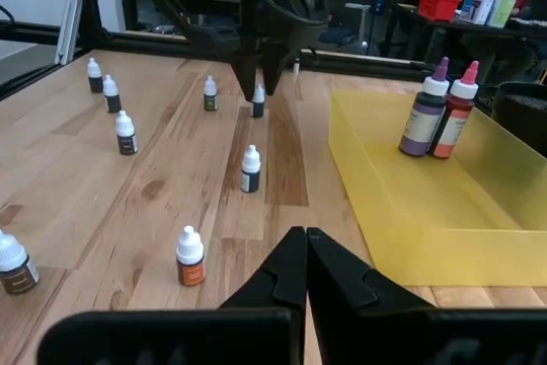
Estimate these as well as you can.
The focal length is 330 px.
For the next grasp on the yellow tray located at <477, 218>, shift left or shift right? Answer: right
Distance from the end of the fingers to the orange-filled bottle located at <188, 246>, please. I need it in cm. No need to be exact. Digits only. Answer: 14
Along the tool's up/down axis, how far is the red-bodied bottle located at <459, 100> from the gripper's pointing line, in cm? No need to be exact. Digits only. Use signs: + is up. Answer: 1
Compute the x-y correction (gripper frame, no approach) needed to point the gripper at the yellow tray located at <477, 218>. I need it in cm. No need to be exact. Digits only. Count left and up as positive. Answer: (-20, -10)
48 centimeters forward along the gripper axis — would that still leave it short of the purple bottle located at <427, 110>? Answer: No
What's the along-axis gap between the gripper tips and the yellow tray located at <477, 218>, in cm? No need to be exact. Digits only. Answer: 21
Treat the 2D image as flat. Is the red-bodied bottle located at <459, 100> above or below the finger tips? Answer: Above
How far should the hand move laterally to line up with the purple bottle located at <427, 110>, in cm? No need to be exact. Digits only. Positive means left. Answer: -18
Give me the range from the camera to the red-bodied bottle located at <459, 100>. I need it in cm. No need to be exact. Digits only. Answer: 39
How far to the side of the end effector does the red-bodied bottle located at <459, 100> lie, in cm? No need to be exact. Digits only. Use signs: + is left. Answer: -22
